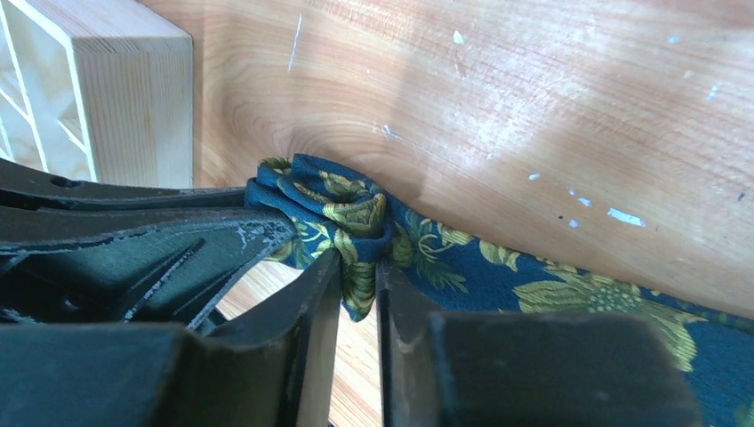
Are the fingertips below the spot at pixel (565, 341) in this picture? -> no
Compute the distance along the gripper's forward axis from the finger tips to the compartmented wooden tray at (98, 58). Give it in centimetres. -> 7.5
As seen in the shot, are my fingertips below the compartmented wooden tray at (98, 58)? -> yes
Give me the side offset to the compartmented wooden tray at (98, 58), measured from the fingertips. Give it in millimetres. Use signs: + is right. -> -114
